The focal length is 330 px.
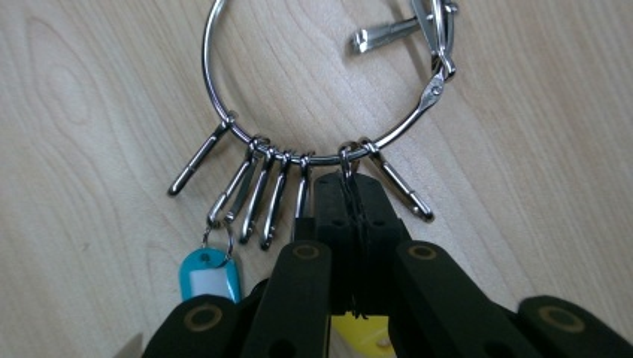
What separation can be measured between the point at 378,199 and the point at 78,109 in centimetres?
11.6

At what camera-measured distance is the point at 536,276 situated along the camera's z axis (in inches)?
4.76

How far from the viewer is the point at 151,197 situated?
4.79 inches

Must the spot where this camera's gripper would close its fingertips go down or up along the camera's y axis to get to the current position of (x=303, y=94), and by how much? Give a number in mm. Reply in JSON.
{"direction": "up", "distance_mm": 38}

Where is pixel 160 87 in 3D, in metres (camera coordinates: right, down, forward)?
(-0.058, -0.034, 0.120)

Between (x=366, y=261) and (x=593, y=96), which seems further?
(x=593, y=96)

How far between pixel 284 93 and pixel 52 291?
118 mm

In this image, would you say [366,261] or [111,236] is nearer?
[366,261]

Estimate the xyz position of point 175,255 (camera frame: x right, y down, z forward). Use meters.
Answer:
(-0.053, 0.029, 0.122)

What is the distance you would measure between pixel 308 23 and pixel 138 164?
82 millimetres

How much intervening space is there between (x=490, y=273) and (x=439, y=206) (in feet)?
0.10

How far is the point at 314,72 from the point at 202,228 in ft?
0.24

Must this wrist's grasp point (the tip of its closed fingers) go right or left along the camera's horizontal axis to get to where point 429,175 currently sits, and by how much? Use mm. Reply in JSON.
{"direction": "right", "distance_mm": 33}

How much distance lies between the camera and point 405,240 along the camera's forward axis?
0.257ft

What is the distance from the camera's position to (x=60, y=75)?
0.12 meters

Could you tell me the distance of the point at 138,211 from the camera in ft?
0.40

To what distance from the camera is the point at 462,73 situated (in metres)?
0.12

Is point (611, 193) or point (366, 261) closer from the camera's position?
point (366, 261)

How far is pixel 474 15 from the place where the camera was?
4.59 inches

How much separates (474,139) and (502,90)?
2.0 centimetres

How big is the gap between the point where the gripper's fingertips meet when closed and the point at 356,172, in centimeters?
1.4

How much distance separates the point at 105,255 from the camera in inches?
4.85

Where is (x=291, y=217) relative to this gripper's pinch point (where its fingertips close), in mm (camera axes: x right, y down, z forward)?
(-18, 8, 10)

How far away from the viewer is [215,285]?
0.12 metres

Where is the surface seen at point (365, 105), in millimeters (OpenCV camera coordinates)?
(18, -27, 120)
